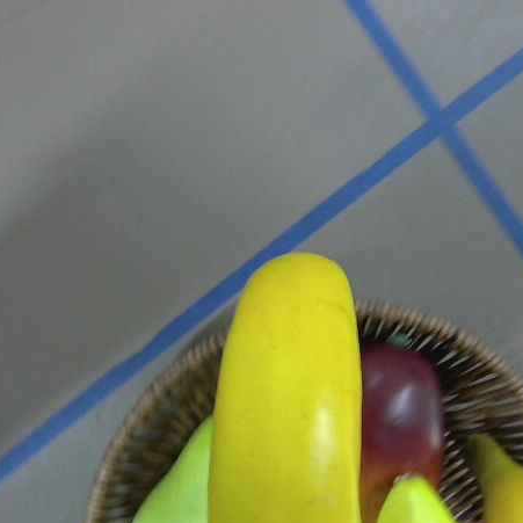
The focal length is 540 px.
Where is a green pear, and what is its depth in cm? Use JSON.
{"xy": [172, 516], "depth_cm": 23.0}
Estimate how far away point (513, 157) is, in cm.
31.7
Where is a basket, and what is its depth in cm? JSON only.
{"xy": [486, 399], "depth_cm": 27.0}
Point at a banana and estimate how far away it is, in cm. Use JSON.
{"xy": [288, 400], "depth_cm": 13.4}
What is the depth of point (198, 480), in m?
0.23
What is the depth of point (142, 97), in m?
0.30
